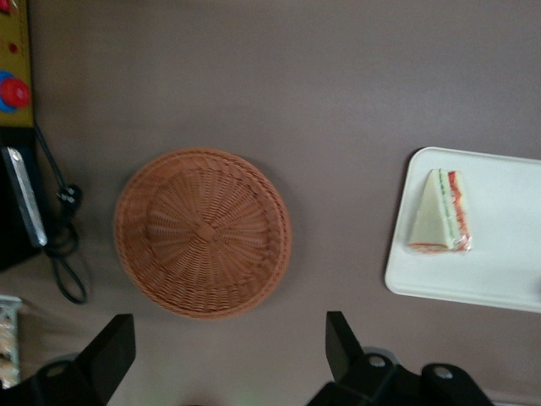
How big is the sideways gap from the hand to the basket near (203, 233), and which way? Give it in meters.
0.108 to the left

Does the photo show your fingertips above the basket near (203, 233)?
no

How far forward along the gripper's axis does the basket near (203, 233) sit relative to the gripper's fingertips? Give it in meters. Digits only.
0.409

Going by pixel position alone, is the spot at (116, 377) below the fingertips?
yes

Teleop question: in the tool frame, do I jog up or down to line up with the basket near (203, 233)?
down

